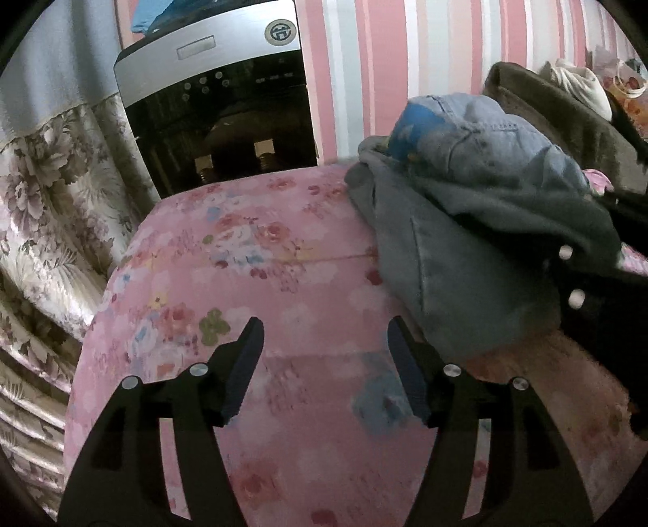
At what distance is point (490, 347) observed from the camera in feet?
0.389

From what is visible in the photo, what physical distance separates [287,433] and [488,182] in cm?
18.3

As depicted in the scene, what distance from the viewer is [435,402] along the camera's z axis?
0.063 metres

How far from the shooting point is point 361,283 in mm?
185

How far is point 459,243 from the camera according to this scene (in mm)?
137

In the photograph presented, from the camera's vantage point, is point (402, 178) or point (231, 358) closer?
point (231, 358)

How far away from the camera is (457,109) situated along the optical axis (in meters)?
0.171

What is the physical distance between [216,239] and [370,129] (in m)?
0.669

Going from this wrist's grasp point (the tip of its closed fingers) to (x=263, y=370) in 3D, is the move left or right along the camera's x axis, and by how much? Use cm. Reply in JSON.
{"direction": "left", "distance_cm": 3.8}

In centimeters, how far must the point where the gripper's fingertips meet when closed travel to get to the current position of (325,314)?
4.0

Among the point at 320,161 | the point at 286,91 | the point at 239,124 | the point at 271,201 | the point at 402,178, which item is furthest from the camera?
the point at 320,161

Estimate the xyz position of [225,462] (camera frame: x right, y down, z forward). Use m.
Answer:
(-0.057, 0.118, 0.102)

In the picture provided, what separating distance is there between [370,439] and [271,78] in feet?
1.537

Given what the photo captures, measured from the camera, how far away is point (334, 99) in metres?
0.633

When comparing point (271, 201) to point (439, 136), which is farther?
point (271, 201)

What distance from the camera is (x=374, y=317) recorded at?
164 millimetres

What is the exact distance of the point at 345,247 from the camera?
0.701ft

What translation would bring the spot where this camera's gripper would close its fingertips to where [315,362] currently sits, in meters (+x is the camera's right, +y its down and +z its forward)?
(-0.005, 0.029, 0.016)

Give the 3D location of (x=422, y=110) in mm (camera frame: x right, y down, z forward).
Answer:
(80, -121, 166)

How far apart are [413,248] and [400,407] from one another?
0.313 ft

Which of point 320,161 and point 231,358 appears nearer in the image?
point 231,358

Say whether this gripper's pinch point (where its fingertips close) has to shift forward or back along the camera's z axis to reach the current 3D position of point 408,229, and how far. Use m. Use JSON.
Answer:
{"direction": "forward", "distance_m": 0.025}

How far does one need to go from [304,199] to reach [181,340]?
0.189 metres

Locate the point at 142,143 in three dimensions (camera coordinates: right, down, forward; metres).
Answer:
(-0.355, -0.229, 0.357)

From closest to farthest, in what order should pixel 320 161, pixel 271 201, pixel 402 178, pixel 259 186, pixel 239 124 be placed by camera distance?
pixel 402 178 < pixel 271 201 < pixel 259 186 < pixel 239 124 < pixel 320 161

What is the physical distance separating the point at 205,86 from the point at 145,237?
10.73 inches

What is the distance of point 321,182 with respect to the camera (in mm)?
294
